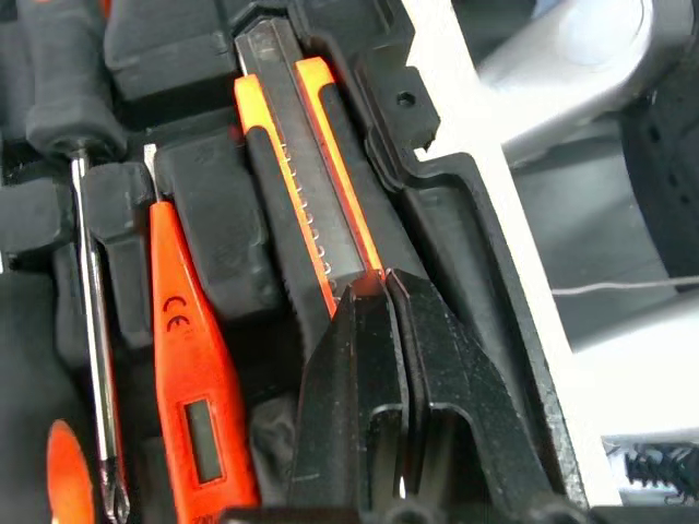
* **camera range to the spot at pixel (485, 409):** 6.0 cm
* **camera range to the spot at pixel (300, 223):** 10.6 cm
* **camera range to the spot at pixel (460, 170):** 10.1 cm
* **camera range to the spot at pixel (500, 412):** 6.0 cm
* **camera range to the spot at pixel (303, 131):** 11.5 cm
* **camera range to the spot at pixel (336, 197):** 11.0 cm
